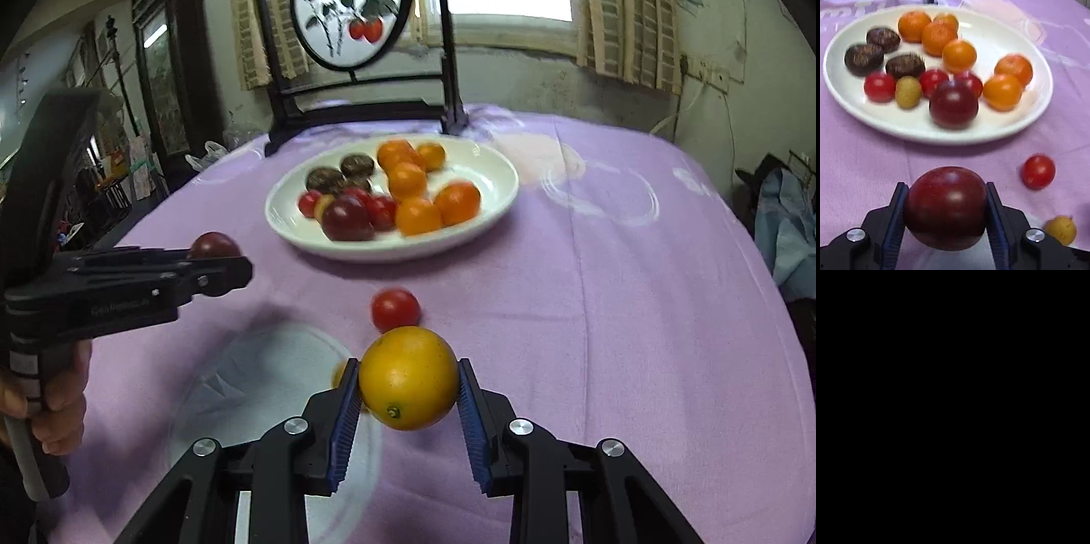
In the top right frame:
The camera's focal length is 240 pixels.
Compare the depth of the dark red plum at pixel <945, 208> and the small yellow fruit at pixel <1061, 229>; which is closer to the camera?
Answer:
dark red plum
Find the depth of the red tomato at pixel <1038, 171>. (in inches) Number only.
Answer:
7.5
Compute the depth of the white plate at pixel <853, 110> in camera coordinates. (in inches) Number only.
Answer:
7.2
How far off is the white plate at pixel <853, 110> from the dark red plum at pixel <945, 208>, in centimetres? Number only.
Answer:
12.4
